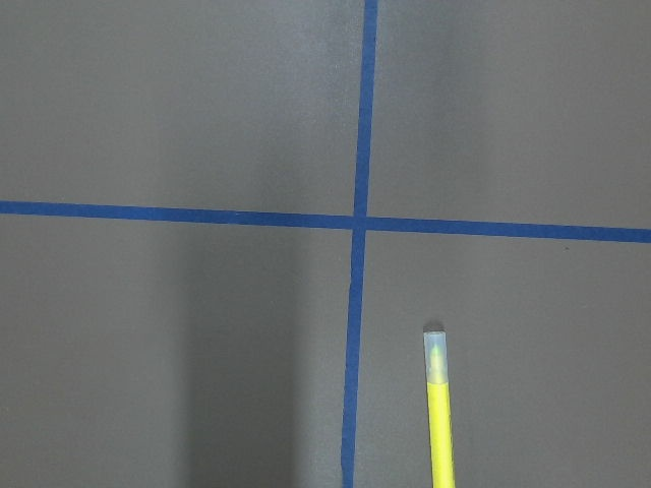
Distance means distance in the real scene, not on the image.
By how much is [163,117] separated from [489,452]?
354 millimetres

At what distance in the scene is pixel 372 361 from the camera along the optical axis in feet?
1.155

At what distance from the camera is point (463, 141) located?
35.2 cm

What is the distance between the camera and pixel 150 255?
36.1 cm

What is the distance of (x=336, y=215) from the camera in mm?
355

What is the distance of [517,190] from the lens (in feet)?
1.146

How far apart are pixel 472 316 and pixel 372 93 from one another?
184 millimetres

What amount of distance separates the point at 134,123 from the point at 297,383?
236mm

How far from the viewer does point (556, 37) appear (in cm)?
35.0

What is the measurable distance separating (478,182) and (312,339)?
17.1 cm

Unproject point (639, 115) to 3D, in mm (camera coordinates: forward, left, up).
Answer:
(346, -232, 94)

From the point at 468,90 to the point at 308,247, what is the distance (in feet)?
0.552

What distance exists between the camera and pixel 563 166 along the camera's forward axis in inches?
13.70

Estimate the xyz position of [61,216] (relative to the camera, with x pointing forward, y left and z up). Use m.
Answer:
(0.366, 0.206, 0.020)

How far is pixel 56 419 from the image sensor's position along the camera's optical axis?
36.2 cm

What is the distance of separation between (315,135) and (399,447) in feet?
0.797

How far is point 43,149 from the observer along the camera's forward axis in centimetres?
36.7

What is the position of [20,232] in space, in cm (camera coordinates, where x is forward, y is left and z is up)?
(36.7, 23.9, 0.8)
